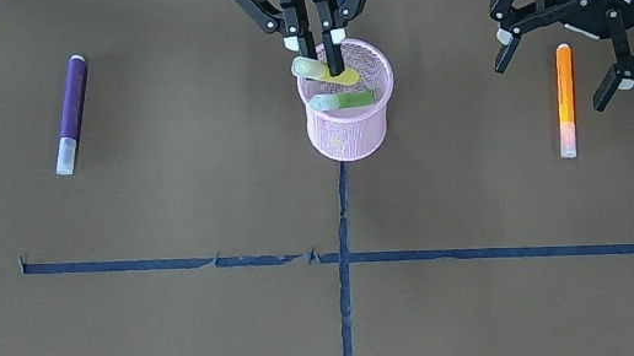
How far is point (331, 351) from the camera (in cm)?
79.3
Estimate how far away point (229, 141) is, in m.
0.882
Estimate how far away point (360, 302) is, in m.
0.816
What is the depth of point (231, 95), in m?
0.903
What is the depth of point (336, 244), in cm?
84.0
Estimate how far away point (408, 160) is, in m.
0.882
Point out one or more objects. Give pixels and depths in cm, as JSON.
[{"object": "purple highlighter pen", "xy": [74, 98], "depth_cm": 88.3}]
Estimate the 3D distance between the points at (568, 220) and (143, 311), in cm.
42.6
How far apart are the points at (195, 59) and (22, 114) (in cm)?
18.5
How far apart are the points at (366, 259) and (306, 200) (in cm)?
8.7
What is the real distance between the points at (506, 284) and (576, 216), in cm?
10.3
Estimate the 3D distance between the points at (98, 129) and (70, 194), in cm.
7.5
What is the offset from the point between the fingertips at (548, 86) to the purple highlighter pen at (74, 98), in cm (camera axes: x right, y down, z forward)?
-46.6, 0.0, 16.0
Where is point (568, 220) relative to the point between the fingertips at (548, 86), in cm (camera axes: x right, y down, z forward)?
4.3, 12.4, 13.5
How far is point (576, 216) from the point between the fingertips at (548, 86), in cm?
19.1
